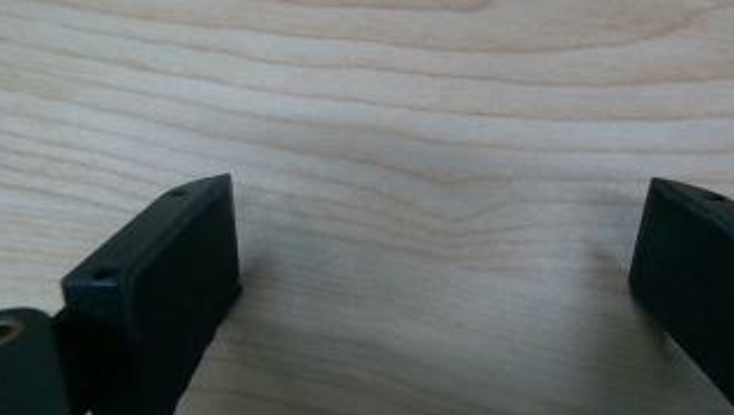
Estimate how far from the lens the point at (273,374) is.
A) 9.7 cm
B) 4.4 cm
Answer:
A)
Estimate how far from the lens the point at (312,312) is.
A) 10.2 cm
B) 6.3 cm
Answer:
A)
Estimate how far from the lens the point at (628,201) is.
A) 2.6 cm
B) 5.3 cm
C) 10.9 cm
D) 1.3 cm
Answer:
C)
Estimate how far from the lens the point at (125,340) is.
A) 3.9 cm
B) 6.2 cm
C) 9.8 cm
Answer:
B)
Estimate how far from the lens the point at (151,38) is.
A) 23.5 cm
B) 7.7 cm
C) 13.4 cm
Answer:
C)
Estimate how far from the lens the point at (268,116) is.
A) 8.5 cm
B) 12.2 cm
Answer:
B)
